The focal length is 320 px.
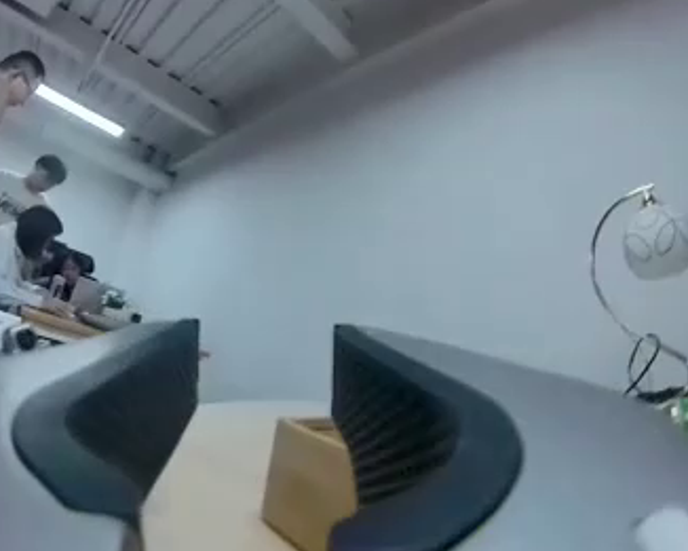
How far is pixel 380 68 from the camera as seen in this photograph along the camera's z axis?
5.503 feet

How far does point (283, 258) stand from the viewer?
1.875 meters

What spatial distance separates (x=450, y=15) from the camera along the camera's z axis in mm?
1354

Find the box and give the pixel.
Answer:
(304,486)

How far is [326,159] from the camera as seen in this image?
1825mm

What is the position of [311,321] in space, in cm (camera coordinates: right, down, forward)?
(-16.2, 24.0, 169.4)

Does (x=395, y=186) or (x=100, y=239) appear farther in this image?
(x=100, y=239)

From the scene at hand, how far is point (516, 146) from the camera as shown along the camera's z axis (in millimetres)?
1235

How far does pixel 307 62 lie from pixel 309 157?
0.804m

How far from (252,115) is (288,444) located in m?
2.544

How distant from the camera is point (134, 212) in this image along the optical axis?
305.9 cm

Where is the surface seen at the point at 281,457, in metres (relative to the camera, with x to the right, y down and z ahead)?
(-0.039, 0.133, 0.230)

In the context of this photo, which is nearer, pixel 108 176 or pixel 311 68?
pixel 311 68

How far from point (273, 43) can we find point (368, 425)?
96.69 inches

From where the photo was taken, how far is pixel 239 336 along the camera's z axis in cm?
195.3

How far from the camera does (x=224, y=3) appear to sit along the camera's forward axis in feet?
4.851

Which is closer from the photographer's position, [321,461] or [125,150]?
[321,461]

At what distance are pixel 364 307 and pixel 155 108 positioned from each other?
8.836ft
